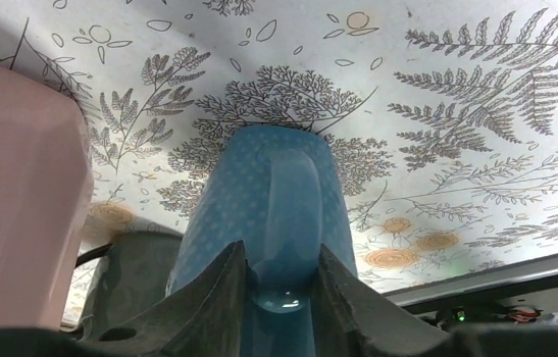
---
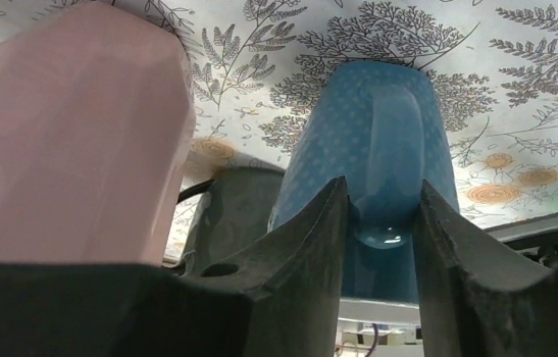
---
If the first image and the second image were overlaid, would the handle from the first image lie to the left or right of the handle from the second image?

Left.

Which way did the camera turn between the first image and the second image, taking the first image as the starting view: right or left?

Left.

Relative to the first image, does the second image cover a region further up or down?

Down.

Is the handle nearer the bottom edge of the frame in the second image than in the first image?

No.

